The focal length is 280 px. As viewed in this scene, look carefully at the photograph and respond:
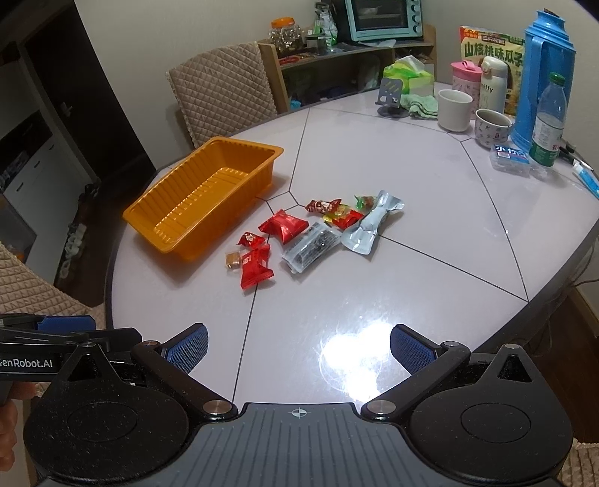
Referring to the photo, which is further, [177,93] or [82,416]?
[177,93]

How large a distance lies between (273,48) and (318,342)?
3.614 ft

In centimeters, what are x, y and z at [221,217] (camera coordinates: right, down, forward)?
(-12.8, -6.9, 44.8)

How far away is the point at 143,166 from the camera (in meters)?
2.452

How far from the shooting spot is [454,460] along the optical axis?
0.119 ft

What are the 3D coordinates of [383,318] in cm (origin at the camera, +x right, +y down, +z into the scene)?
(10.2, 7.2, 32.5)

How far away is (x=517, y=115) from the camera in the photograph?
44.5cm

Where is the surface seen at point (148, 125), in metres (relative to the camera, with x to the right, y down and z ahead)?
(-0.832, -0.738, 1.256)

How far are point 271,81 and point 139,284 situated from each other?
108.2cm

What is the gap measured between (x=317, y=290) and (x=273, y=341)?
0.088 metres

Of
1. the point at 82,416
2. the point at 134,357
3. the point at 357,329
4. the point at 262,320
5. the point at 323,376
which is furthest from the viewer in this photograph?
the point at 262,320

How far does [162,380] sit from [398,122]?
703 millimetres

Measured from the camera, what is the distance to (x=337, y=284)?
36.8cm

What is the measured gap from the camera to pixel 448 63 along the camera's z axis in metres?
1.049

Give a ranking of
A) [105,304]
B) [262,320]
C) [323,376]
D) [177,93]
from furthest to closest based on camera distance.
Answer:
[177,93]
[105,304]
[262,320]
[323,376]

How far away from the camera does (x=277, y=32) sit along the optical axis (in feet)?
3.332

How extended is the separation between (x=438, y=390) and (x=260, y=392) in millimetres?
275

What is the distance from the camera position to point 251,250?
434 mm

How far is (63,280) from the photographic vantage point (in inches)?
64.96

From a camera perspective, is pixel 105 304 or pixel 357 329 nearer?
pixel 357 329

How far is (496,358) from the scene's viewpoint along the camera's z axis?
7.0 centimetres

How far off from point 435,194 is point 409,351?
1.300 ft

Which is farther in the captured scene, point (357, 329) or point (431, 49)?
point (431, 49)
